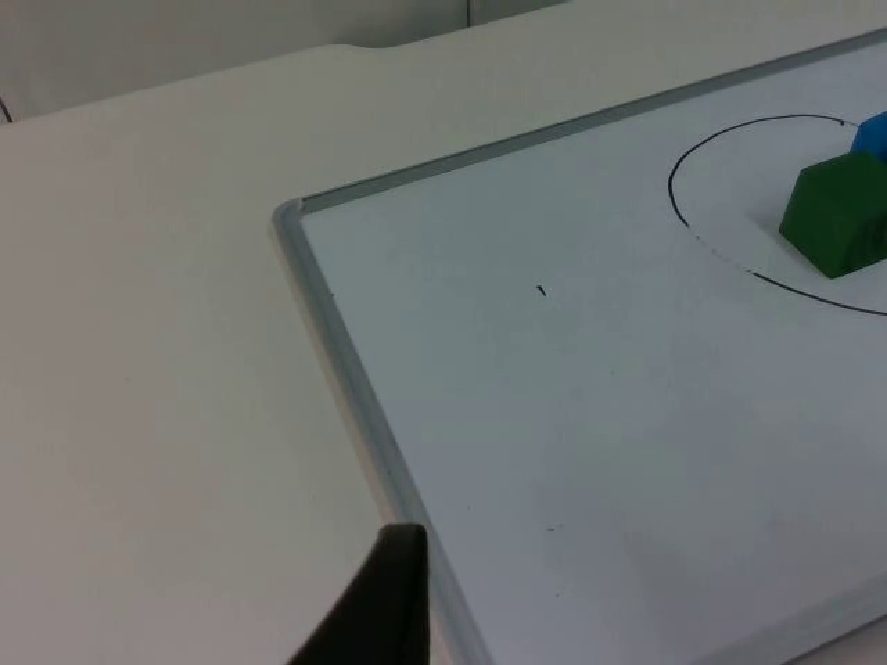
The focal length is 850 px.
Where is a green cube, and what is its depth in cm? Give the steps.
Position in the image: (836, 215)
Endpoints: (833, 160), (833, 277)
Size in pixels = 277 − 160 = 117 px
True size ≈ 6.9 cm
Depth = focal length × true size / size in pixels = 850 × 6.9 / 117 = 50.1 cm
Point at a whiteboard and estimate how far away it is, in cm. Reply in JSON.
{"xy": [617, 394], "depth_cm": 46.9}
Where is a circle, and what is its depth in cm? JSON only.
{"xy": [731, 183], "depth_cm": 58.1}
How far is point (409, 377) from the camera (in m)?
0.48
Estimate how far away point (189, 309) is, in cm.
52.9
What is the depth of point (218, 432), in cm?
46.6
